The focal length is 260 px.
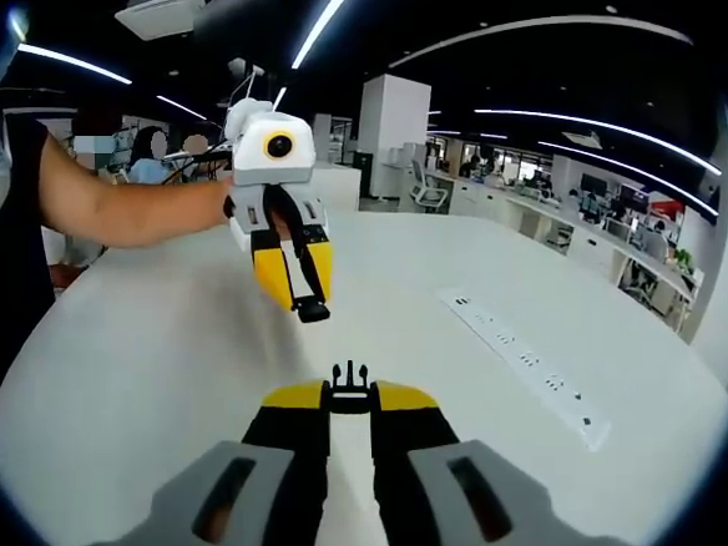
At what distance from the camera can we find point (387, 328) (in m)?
0.276

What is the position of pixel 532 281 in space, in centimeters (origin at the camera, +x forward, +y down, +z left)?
(43.0, 1.6, -32.3)

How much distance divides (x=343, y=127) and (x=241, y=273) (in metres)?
5.821

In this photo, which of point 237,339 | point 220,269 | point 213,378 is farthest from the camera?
point 220,269

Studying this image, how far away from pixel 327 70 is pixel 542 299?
5.417 metres

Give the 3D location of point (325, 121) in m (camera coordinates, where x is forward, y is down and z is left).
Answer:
(5.060, -3.318, 0.799)

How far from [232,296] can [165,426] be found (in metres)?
0.189

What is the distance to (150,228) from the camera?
25.8cm

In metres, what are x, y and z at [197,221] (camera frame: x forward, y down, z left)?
(0.272, -0.063, 0.203)

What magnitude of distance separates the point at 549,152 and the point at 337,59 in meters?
4.548

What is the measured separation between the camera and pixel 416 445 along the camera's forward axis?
0.066m

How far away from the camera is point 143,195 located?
246 millimetres

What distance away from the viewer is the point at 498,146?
4.702 meters

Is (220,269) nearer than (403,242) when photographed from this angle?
Yes

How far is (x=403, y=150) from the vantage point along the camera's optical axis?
12.460 feet

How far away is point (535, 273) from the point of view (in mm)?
466

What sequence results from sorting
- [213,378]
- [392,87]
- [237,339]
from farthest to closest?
[392,87]
[237,339]
[213,378]

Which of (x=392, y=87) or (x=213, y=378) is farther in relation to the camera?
(x=392, y=87)

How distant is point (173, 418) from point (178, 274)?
249 millimetres

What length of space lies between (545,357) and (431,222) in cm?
52.9

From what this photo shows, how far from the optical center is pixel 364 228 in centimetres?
58.8

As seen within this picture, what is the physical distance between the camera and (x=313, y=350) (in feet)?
0.764
